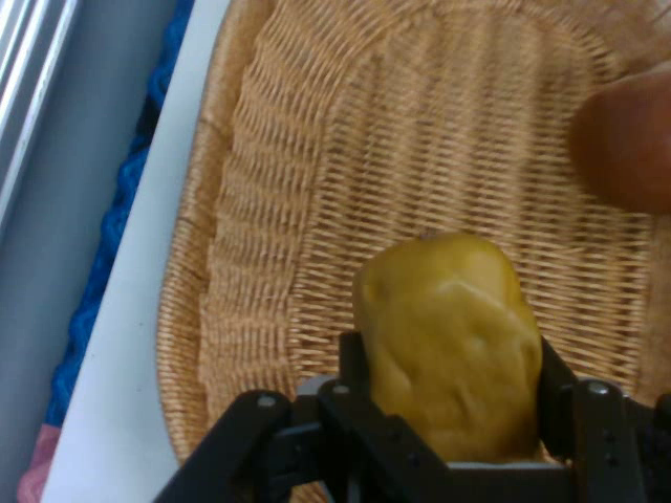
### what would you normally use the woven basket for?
it's normally used for holding or serving things like bread or fruit.

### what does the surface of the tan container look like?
it has a woven wicker texture with ridged rows.

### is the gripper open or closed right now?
closed around a yellow object

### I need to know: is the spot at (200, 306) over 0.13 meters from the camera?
Yes.

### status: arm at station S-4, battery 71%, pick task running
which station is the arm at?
station S-4

